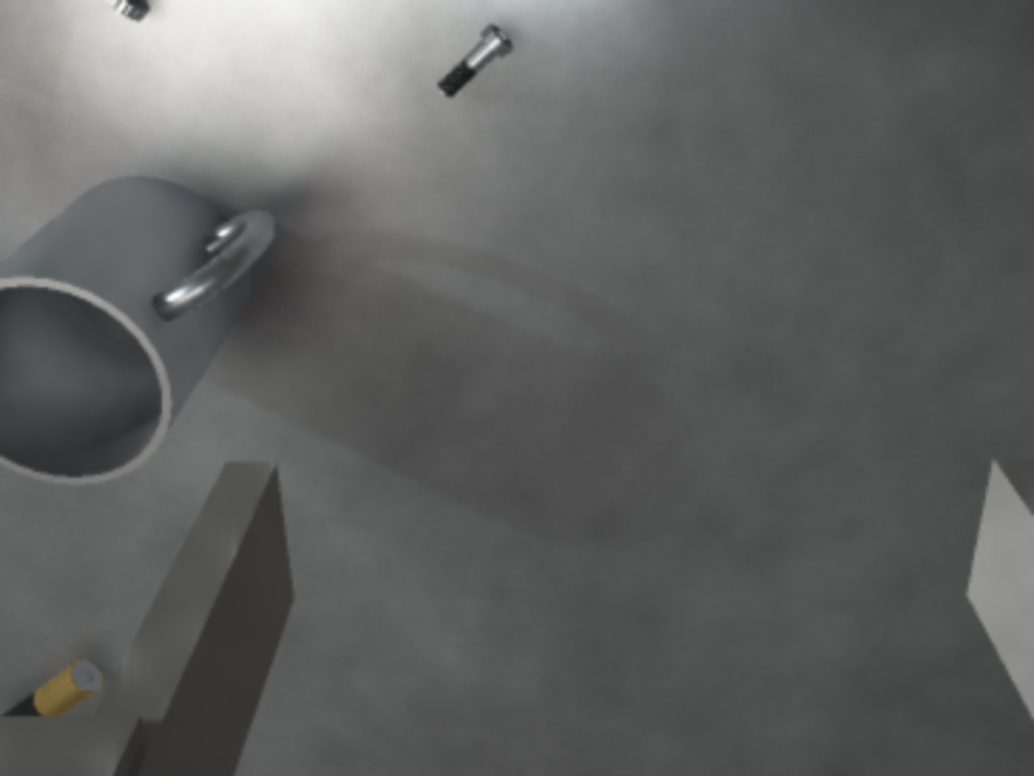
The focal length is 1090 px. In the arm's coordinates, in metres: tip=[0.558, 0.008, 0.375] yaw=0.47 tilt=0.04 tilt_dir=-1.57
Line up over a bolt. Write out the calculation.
Bolt: at (475, 61)
Where the gripper would land: (599, 48)
Offset right in the image ≈ -0.046 m
Offset up in the image ≈ -0.002 m
Image right, in the arm's axes = (cos(yaw), sin(yaw)) = (cos(0.47), sin(0.47)) = (0.892, 0.453)
Image up, in the arm's axes = (-sin(yaw), cos(yaw)) = (-0.453, 0.892)
Move = offset right × image right + offset up × image up = -0.046 × (0.892, 0.453) + (-0.002) × (-0.453, 0.892) = (-0.040, -0.023) m
New position = tip + move = (0.558, 0.008) + (-0.040, -0.023) = (0.518, -0.015) m
Distance to move = √((-0.040)² + (-0.023)²) = 0.046 m
Lined up before the move (within 0.02 m)? 0.046 ≥ 0.02, so no
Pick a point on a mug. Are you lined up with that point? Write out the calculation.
Mug: at (69, 353)
Where the gripper would land: (599, 48)
Offset right in the image ≈ -0.211 m
Offset up in the image ≈ -0.115 m
Image right, in the arm's axes = (cos(yaw), sin(yaw)) = (cos(0.47), sin(0.47)) = (0.892, 0.453)
Image up, in the arm's axes = (-sin(yaw), cos(yaw)) = (-0.453, 0.892)
Move = offset right × image right + offset up × image up = -0.211 × (0.892, 0.453) + (-0.115) × (-0.453, 0.892) = (-0.136, -0.198) m
New position = tip + move = (0.558, 0.008) + (-0.136, -0.198) = (0.422, -0.190) m
Distance to move = √((-0.136)² + (-0.198)²) = 0.240 m
Lined up (within 0.02 m)? 0.240 ≥ 0.02, so no
